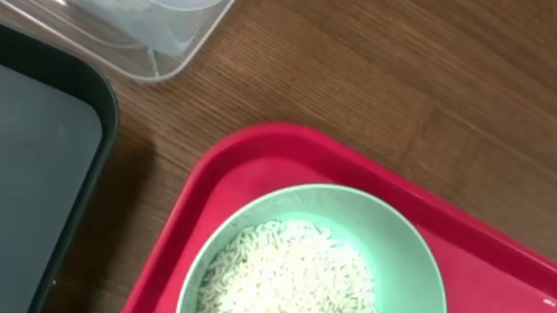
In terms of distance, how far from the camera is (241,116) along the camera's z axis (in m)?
0.259

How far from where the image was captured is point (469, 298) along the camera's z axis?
0.905 ft

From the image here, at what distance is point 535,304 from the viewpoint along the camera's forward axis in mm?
285

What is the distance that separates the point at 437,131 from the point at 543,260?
93 millimetres

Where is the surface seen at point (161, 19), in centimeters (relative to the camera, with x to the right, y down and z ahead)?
(-5.0, -5.8, 22.3)

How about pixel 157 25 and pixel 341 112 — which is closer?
pixel 157 25

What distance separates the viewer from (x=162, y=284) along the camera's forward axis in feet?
0.777

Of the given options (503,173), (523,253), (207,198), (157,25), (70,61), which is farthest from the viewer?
(503,173)

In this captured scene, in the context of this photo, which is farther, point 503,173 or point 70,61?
point 503,173

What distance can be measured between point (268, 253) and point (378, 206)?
6.0cm

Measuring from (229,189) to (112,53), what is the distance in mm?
83

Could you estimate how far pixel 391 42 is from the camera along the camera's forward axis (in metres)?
0.283

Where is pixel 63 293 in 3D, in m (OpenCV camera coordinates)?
(-0.100, 0.064, 0.230)

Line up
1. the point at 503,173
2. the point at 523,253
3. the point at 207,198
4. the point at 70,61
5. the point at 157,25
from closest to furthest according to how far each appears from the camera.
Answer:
1. the point at 70,61
2. the point at 157,25
3. the point at 207,198
4. the point at 523,253
5. the point at 503,173

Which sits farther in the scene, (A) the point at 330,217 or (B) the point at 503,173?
(B) the point at 503,173

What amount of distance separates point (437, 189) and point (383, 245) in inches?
2.49

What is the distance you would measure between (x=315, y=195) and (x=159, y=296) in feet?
0.295

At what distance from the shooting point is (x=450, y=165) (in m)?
0.284

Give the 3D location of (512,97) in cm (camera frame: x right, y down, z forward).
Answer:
(13.8, -3.4, 29.8)

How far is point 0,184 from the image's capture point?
0.744 ft

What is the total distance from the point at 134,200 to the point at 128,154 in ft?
0.071

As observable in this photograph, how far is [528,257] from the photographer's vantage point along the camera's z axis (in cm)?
27.1

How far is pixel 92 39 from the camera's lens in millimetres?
240
